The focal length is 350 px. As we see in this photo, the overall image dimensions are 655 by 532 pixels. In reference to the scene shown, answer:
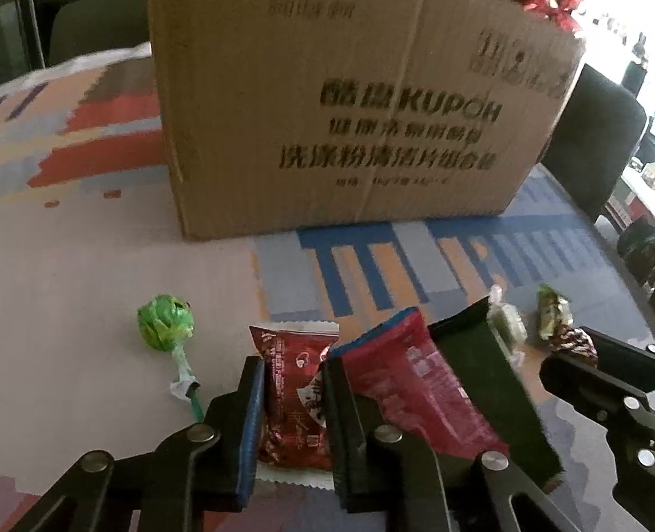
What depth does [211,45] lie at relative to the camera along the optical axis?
0.349ft

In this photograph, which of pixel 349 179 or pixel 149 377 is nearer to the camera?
pixel 149 377

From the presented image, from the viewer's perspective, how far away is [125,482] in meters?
0.060

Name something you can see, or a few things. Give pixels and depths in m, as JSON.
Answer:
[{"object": "green lollipop", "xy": [166, 326], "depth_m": 0.133}, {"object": "cardboard box", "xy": [343, 95], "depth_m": 0.140}, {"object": "red-pink packet", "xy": [412, 386], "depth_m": 0.129}, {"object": "dark green packet", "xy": [485, 376], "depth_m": 0.137}, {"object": "dark red snack packet", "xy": [295, 394], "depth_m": 0.114}, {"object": "small green candy", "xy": [549, 313], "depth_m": 0.181}]

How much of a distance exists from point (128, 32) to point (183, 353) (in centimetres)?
69.3

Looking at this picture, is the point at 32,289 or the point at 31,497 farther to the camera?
the point at 32,289

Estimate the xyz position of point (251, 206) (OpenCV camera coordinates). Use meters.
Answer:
(-0.039, -0.031, 0.179)

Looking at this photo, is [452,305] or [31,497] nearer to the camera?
[31,497]

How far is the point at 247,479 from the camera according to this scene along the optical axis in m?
0.068

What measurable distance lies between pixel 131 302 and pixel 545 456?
0.207m

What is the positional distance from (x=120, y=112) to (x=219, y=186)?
227 millimetres

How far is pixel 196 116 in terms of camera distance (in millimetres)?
128

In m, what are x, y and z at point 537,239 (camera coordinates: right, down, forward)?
(0.168, -0.022, 0.244)

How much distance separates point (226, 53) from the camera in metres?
0.111

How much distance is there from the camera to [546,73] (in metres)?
0.147

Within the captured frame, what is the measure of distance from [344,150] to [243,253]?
0.078 metres

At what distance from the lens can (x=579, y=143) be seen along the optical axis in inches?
20.69

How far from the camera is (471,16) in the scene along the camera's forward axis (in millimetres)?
117
